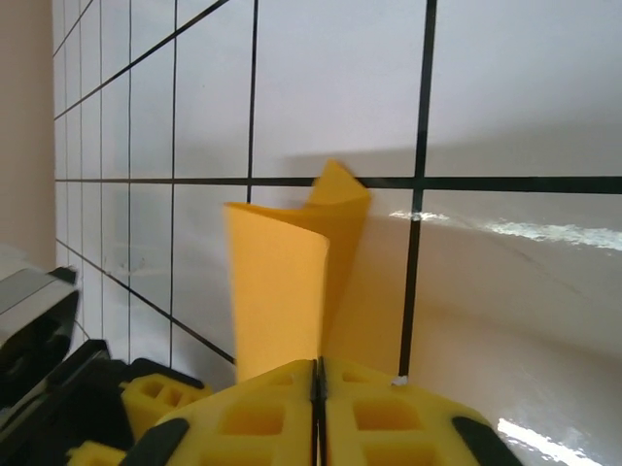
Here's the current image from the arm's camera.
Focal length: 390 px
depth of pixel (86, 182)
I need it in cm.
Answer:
47.4 centimeters
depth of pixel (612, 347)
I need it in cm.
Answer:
8.7 centimeters
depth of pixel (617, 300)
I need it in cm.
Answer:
8.6 centimeters
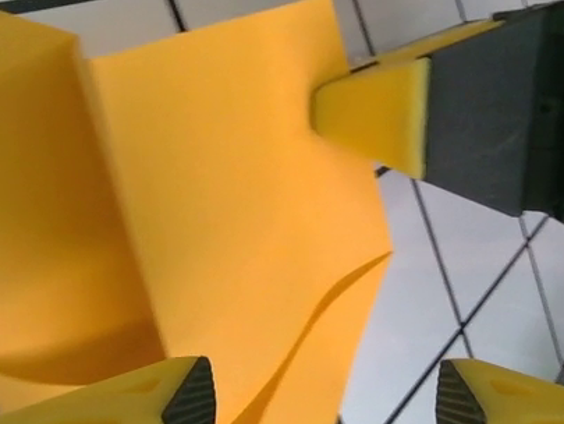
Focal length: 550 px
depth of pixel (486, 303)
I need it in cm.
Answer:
31.3 centimeters
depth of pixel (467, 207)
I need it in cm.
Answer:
30.6 centimeters
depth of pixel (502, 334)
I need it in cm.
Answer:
32.3 centimeters
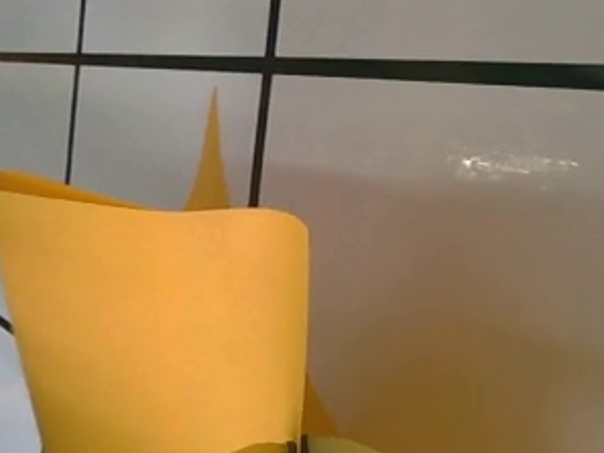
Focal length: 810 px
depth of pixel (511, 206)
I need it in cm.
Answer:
13.5 centimeters
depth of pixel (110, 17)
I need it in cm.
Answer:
24.0 centimeters
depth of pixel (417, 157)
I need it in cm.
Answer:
15.1 centimeters
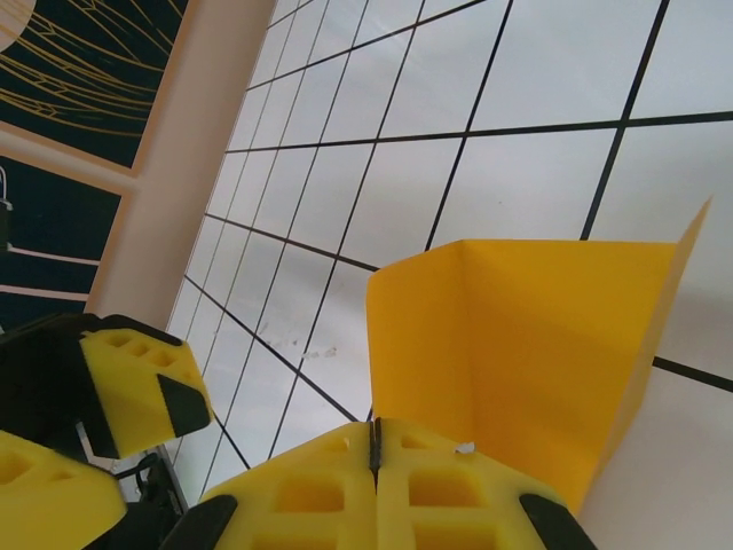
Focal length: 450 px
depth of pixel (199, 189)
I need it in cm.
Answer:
71.7 centimeters
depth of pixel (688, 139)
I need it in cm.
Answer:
18.4 centimeters
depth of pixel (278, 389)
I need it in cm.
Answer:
39.0 centimeters
